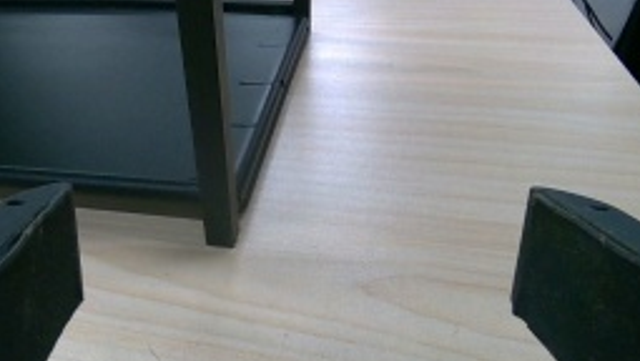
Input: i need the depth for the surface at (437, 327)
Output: Depth: 23.5 centimetres.
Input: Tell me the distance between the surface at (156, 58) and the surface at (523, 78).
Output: About 27.4 centimetres.
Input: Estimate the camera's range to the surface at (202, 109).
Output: Depth: 23.0 centimetres.
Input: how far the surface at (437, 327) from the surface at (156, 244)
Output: approx 13.6 centimetres
